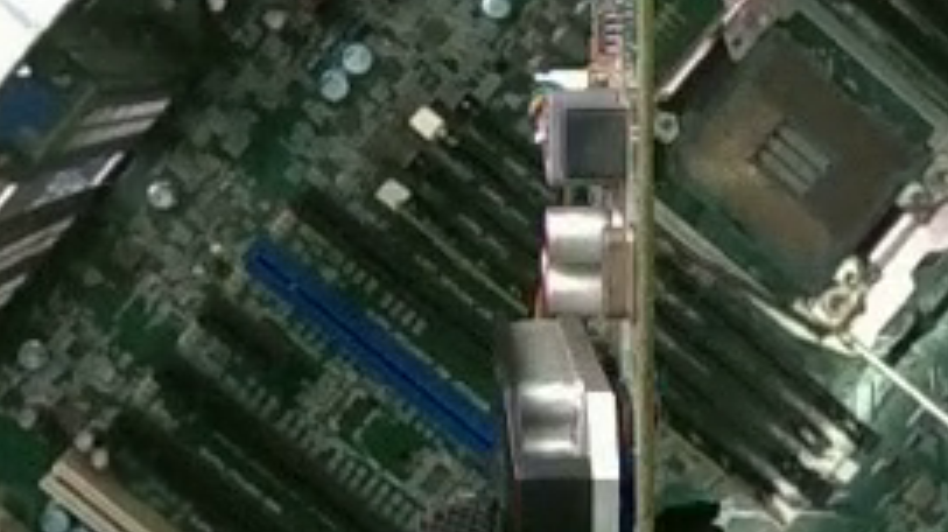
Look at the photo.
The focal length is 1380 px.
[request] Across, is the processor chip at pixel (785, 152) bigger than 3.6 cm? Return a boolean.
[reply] true
